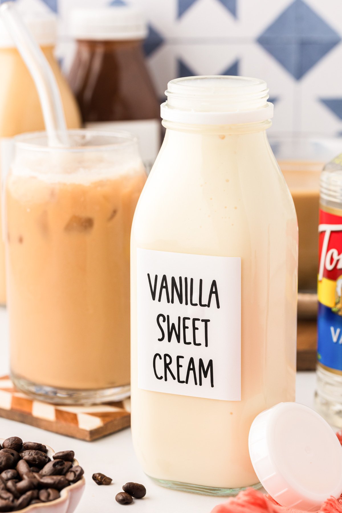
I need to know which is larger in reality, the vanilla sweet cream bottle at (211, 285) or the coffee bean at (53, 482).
the vanilla sweet cream bottle
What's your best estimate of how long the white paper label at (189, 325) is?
6.0 cm
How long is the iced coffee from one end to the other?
12.9 cm
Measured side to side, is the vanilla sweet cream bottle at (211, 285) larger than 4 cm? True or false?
true
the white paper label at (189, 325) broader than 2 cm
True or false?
true
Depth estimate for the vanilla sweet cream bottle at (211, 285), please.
43.4 cm
